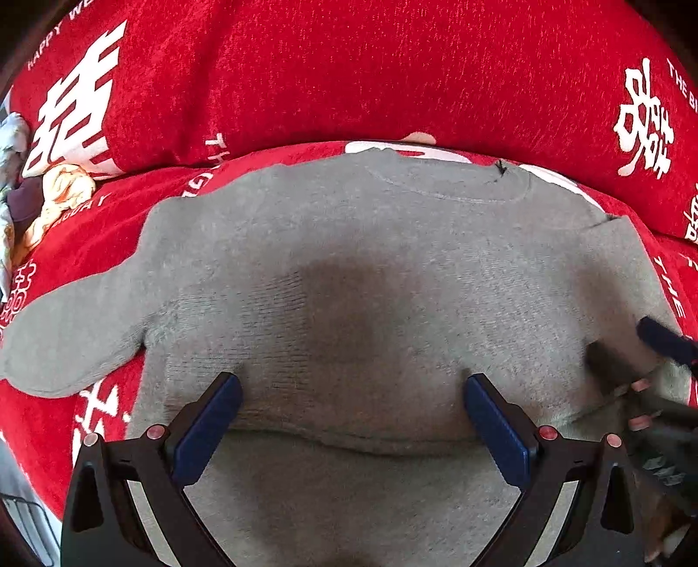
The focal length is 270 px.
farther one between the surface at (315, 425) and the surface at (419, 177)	the surface at (419, 177)
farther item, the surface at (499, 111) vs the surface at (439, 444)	the surface at (499, 111)
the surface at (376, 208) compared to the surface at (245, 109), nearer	the surface at (376, 208)
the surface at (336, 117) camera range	244 millimeters
